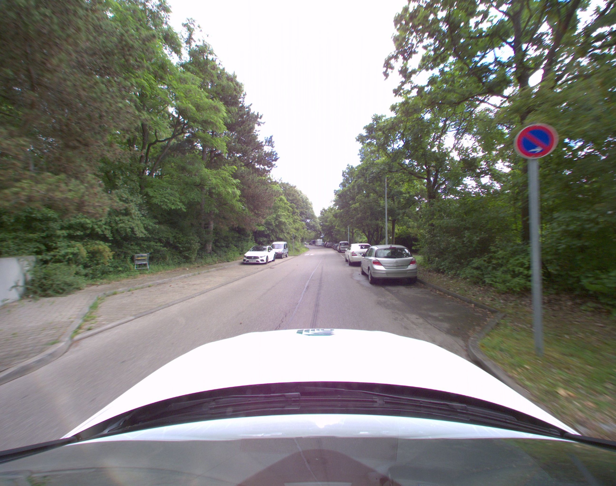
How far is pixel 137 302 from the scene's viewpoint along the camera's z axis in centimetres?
596

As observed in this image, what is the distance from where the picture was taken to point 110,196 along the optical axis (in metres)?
5.51

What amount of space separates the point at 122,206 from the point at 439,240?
34.2 feet

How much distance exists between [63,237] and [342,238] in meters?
55.2

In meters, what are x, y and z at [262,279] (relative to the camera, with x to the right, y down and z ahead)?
(-2.18, 1.64, 10.13)

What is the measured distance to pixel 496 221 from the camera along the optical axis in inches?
273

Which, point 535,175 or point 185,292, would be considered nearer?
point 535,175

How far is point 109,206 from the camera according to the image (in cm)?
563

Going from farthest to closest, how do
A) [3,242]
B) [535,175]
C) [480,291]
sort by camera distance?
[3,242], [480,291], [535,175]

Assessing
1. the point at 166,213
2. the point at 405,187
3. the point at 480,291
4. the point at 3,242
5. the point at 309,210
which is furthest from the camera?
the point at 309,210

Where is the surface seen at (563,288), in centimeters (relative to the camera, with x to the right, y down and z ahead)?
(551, 101, 505)

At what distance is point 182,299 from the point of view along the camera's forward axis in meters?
6.42

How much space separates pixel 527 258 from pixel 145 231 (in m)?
13.8

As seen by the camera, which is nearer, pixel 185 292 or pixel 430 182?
pixel 185 292

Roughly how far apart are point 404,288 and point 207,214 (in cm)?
1357

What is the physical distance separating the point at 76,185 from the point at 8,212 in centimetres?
607

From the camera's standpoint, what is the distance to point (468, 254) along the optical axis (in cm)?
746

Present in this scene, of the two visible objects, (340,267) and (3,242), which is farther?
(340,267)

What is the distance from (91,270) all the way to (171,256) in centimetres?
550

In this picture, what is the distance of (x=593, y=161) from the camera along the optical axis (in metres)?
3.34

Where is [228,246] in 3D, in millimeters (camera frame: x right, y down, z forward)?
(-8947, 547, 24564)

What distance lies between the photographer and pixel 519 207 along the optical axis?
18.8ft

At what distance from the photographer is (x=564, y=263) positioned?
4546 mm
